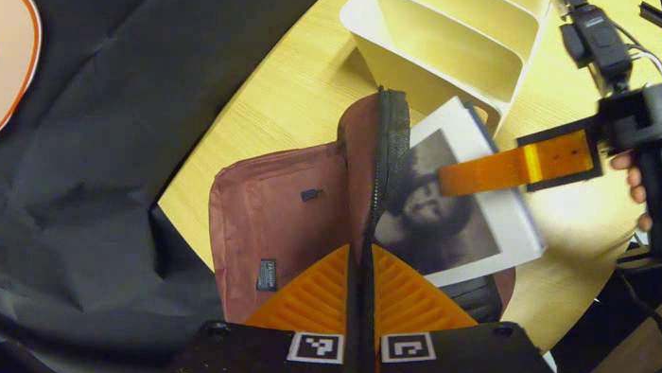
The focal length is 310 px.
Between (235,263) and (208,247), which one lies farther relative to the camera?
(208,247)

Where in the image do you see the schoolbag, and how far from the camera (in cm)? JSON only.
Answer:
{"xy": [276, 210], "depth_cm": 41.1}

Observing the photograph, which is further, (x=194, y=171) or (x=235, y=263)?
(x=194, y=171)

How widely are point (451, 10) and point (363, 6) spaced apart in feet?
0.546

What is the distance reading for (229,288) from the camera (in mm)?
401

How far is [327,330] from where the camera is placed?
0.094 metres

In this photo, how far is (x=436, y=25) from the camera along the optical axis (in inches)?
13.37

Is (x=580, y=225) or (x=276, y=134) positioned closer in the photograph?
(x=580, y=225)

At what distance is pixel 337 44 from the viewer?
54.1 centimetres

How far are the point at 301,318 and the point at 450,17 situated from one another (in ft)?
1.299

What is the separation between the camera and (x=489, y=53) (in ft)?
1.070

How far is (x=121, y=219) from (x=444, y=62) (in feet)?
2.150

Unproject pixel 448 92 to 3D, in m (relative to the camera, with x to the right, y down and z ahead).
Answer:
(0.143, -0.125, 0.328)

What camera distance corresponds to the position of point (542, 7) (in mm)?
319

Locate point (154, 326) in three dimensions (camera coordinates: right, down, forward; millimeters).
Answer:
(-341, 330, 462)

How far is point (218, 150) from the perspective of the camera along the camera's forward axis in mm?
585

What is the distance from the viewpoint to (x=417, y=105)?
44.3 cm

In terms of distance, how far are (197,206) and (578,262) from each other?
67.6cm
